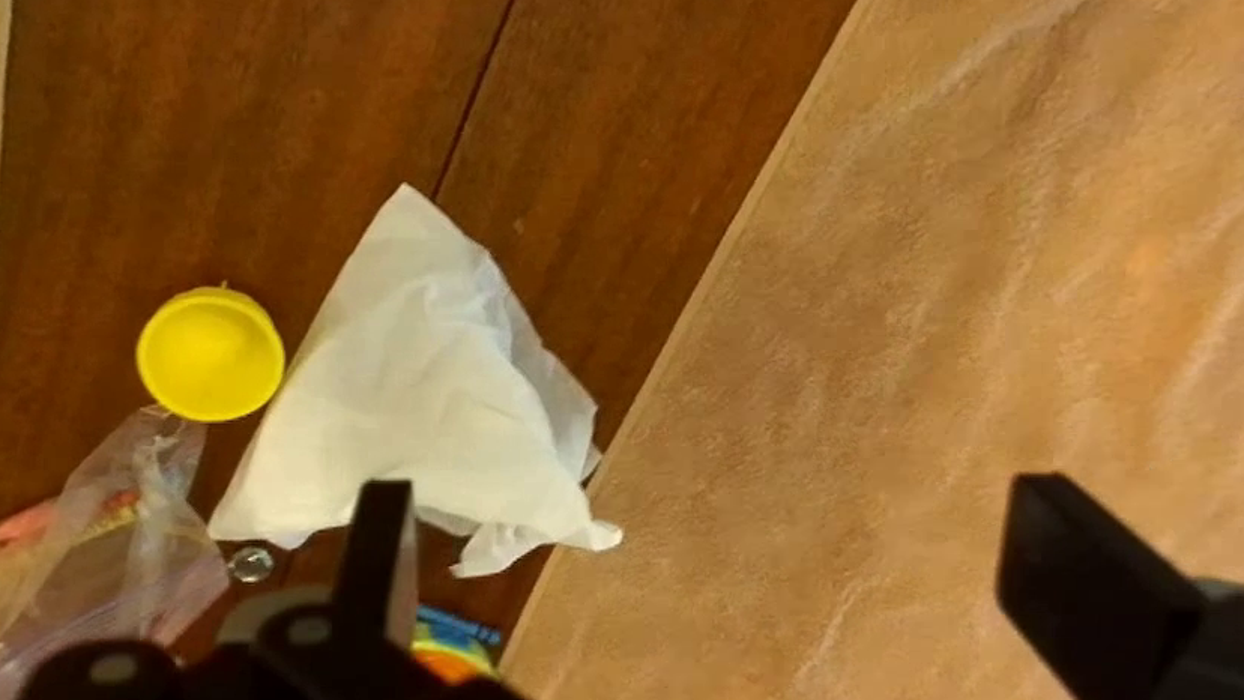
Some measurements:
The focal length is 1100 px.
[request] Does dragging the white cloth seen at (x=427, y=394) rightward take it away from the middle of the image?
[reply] no
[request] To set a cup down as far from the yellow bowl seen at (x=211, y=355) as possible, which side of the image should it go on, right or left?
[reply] right
